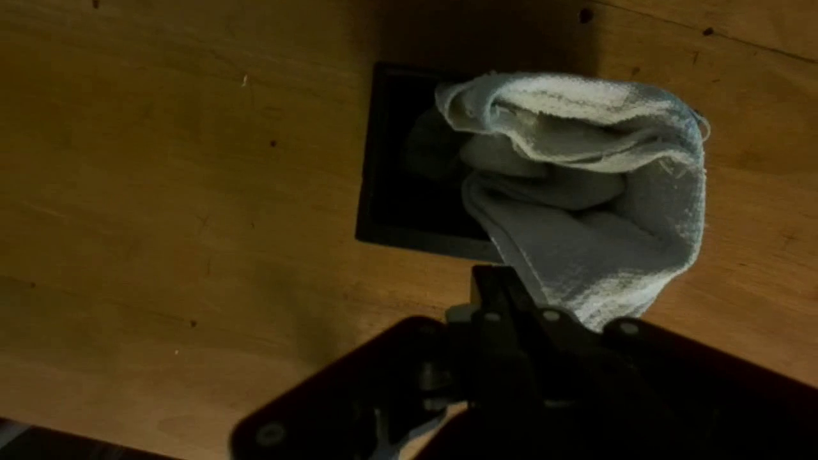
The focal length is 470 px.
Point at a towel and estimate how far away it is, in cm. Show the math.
Position in the image: (583, 151)
Edge pixels: (462, 195), (704, 209)
Apparent size = sqrt((704 - 462)**2 + (209 - 195)**2) = 242 px
True size ~ 10.6 cm
Depth = focal length * true size / apparent size = 470 * 10.6 / 242 = 20.6 cm
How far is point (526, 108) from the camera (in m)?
0.188
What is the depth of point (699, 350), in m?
0.112
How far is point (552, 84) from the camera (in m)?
0.177
